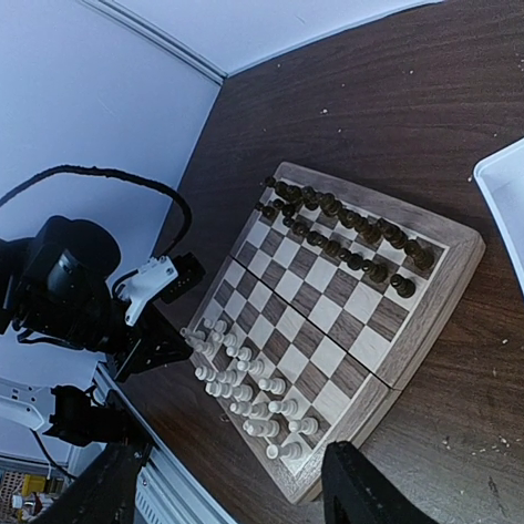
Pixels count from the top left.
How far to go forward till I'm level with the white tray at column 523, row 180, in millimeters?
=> 188 mm in the pointing direction.
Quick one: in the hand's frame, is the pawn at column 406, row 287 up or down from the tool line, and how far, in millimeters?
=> In the tool frame, the vertical correction needed to align with the pawn at column 406, row 287 is 42 mm down.
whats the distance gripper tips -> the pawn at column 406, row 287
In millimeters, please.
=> Around 238 mm, I'd say.
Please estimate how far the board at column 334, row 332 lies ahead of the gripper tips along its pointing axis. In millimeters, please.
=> Still 215 mm.
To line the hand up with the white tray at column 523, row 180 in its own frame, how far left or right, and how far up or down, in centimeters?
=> Go 25.2 cm right and 5.4 cm up.
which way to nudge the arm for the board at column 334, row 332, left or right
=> Right.
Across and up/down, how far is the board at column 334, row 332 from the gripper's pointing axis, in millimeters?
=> The gripper should go 100 mm right and 104 mm down.
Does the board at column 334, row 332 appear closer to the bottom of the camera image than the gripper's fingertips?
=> No.
